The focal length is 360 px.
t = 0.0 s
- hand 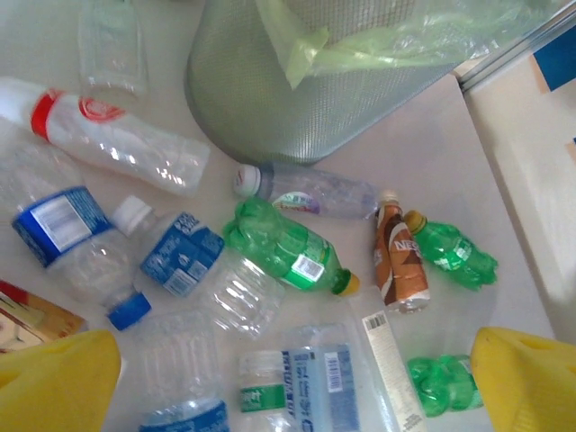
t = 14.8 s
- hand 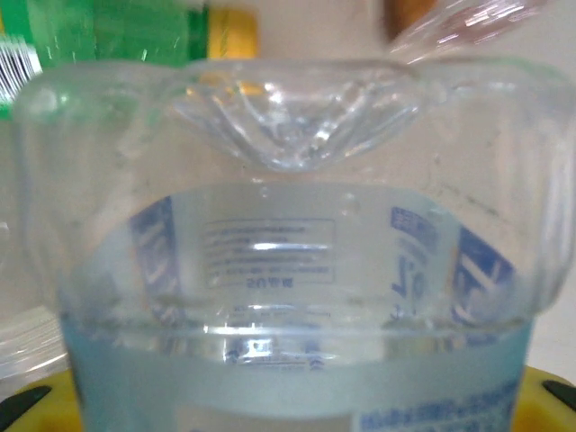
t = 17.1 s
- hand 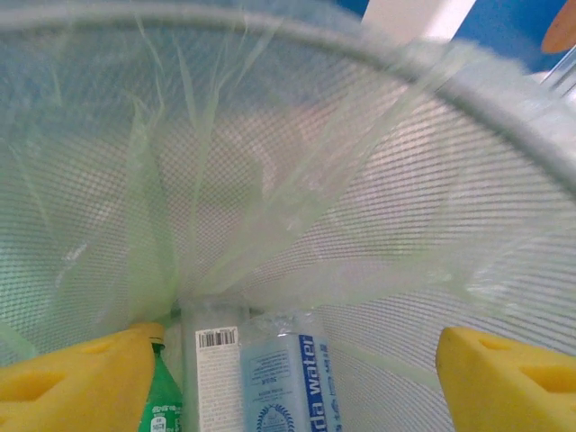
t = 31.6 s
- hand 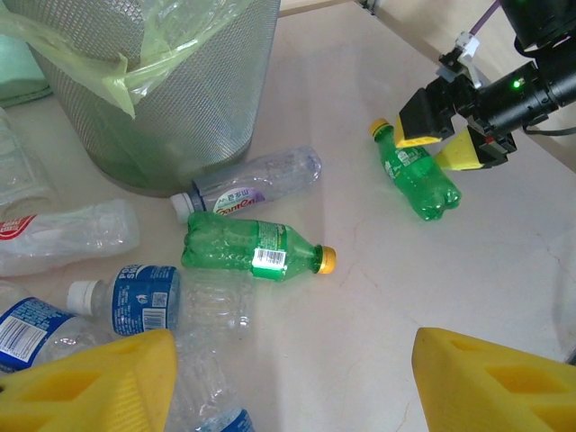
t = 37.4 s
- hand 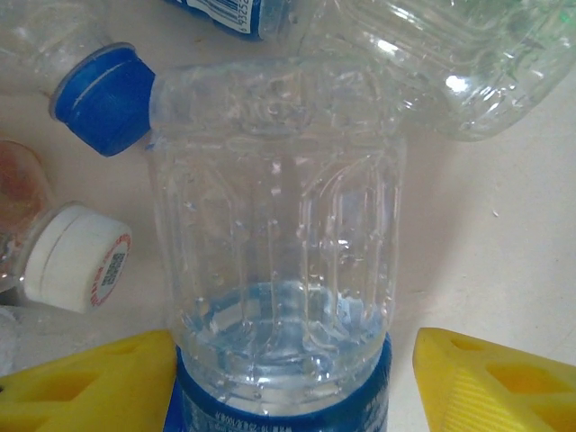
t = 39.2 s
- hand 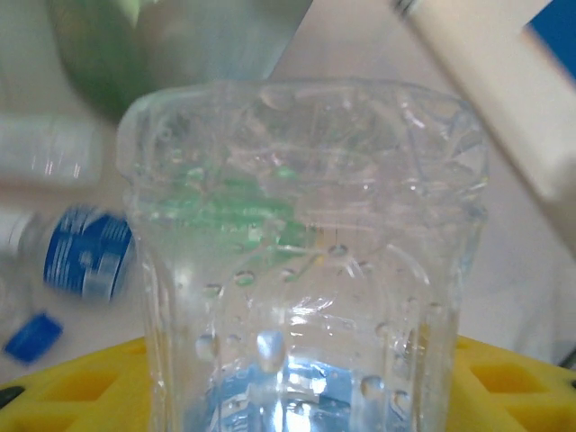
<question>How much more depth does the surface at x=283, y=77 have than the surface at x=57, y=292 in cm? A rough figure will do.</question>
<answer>24cm</answer>
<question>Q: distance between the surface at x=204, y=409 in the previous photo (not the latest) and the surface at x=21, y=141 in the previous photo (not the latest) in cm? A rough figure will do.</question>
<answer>12cm</answer>
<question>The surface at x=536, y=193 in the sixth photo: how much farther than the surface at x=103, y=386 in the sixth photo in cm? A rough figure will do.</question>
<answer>60cm</answer>
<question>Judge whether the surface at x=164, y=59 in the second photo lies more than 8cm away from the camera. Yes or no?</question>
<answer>yes</answer>
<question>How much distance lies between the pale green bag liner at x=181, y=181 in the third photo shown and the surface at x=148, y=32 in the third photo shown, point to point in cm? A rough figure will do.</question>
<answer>8cm</answer>
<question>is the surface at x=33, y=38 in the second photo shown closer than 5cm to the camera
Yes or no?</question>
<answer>no</answer>
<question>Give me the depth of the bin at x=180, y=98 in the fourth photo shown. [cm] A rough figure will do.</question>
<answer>30cm</answer>
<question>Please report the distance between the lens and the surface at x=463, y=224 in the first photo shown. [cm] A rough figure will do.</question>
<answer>61cm</answer>
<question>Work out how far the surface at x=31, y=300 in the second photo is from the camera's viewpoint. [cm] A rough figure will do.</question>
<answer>16cm</answer>
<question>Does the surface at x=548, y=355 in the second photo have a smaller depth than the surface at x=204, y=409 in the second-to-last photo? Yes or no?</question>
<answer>no</answer>
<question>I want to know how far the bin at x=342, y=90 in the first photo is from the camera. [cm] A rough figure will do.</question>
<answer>29cm</answer>
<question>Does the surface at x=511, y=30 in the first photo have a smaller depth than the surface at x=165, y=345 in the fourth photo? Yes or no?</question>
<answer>no</answer>
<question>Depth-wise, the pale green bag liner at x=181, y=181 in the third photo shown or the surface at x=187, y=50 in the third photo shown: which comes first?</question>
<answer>the surface at x=187, y=50 in the third photo shown</answer>
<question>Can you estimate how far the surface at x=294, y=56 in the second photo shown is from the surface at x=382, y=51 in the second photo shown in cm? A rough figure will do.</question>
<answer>4cm</answer>
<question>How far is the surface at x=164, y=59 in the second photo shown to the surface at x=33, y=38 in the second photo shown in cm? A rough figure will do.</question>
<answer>4cm</answer>
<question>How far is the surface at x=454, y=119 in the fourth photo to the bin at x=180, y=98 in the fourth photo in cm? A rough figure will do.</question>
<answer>46cm</answer>
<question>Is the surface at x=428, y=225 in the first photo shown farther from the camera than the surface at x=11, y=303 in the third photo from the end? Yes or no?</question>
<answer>yes</answer>
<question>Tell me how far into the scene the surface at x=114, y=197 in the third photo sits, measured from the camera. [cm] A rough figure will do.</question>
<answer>17cm</answer>
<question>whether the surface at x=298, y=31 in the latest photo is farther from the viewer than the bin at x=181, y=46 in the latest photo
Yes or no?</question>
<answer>yes</answer>
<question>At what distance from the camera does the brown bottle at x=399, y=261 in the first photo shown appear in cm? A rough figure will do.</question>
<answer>42cm</answer>
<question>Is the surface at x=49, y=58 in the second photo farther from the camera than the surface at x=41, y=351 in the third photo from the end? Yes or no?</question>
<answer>no</answer>
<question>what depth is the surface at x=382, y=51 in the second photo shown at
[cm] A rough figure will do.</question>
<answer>15cm</answer>
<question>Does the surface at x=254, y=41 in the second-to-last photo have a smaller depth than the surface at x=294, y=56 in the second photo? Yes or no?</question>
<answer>yes</answer>
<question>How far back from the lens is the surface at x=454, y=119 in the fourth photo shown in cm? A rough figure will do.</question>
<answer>58cm</answer>
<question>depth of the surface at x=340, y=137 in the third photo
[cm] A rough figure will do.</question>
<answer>15cm</answer>
